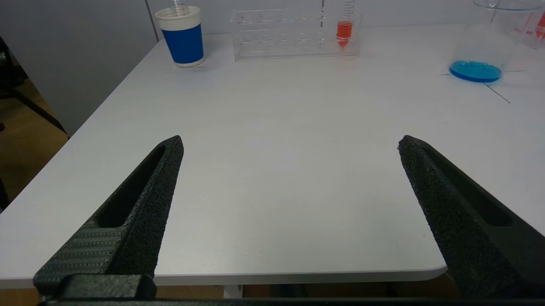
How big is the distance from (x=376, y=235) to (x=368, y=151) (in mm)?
112

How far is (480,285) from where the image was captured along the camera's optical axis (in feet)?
0.24

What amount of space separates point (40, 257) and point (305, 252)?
233 millimetres

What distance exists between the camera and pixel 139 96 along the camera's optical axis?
1.493ft

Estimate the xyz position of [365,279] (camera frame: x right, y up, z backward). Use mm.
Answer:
(76, -101, -214)

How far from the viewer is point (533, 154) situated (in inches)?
11.75

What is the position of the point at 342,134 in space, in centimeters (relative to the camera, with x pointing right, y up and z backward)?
(9.2, 2.1, -34.6)

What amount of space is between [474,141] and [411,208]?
142 millimetres

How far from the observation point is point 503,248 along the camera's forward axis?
6.6 cm

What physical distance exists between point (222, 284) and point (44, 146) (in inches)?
79.69

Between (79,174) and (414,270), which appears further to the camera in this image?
(79,174)

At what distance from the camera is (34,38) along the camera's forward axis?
0.74 metres

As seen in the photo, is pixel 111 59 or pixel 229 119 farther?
pixel 111 59

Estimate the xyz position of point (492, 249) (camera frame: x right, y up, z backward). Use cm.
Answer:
(5.6, -2.5, -6.8)

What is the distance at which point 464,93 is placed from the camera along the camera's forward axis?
0.40 meters

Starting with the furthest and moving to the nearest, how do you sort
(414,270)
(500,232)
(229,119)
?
(229,119) > (414,270) > (500,232)

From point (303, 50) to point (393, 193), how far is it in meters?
0.36

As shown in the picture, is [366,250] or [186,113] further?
[186,113]

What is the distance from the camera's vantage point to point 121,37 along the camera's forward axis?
730mm

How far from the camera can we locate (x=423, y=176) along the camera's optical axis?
10.4 centimetres

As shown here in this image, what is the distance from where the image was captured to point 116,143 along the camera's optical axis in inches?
14.22

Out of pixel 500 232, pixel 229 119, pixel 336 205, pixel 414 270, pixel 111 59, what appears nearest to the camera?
pixel 500 232

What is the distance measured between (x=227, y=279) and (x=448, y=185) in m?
0.18
